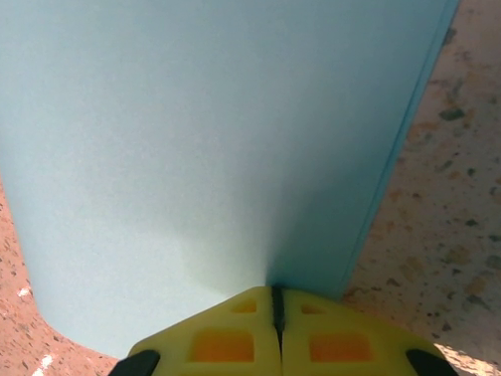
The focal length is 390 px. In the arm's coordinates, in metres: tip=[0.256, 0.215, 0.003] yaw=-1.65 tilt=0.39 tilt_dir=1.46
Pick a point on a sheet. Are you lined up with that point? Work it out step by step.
Sheet: at (206, 99)
Going straight down, the gripper lands at: (282, 307)
Offset right in the image ≈ -0.015 m
Offset up in the image ≈ 0.050 m
Image right, in the arm's axes = (cos(yaw), sin(yaw)) = (cos(-1.65), sin(-1.65)) = (-0.079, -0.997)
Image up, in the arm's axes = (-sin(yaw), cos(yaw)) = (0.997, -0.079)
Move = offset right · image right + offset up · image up = -0.015 · (-0.079, -0.997) + 0.050 · (0.997, -0.079) = (0.051, 0.011) m
New position = tip + move = (0.256, 0.215) + (0.051, 0.011) = (0.307, 0.226) m
Length of the move = √(0.051² + 0.011²) = 0.052 m
Lined up (within 0.02 m)? 0.052 ≥ 0.02, so no
